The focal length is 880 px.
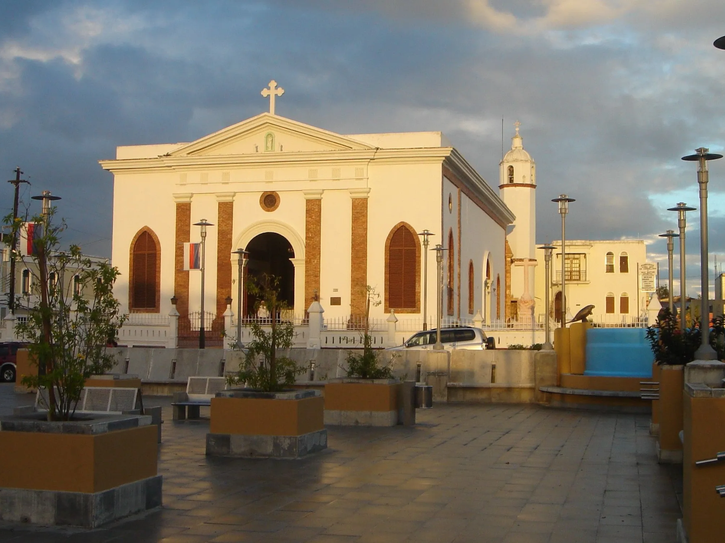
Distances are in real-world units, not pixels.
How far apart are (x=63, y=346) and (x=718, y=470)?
586 cm

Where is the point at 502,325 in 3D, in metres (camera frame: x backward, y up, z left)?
(-36.04, -2.22, -5.73)

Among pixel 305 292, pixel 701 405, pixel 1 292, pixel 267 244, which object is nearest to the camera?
pixel 701 405

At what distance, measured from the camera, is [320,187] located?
3787 cm

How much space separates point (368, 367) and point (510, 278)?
4175 centimetres

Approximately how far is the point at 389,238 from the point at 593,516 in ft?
94.5

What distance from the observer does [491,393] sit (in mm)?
22054

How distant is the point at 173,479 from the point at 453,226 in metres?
30.6

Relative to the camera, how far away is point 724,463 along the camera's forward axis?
6322 mm

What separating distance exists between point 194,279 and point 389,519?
31877mm

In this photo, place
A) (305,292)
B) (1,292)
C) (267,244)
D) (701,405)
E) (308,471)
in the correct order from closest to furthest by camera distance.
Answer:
(701,405), (308,471), (305,292), (267,244), (1,292)

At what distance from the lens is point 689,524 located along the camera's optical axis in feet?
21.8

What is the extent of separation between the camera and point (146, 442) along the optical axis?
328 inches

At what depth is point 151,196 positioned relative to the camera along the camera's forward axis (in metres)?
40.4

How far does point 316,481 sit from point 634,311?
209ft

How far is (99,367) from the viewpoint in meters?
11.7

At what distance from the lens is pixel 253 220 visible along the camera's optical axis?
38.7m

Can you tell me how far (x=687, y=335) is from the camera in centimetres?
1277

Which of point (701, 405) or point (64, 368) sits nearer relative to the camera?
point (701, 405)

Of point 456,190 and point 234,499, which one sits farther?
point 456,190

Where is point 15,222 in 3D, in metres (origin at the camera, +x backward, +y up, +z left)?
(-8.41, 0.47, 3.32)

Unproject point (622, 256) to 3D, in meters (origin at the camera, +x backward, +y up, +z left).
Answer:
(-71.61, 1.26, -21.12)
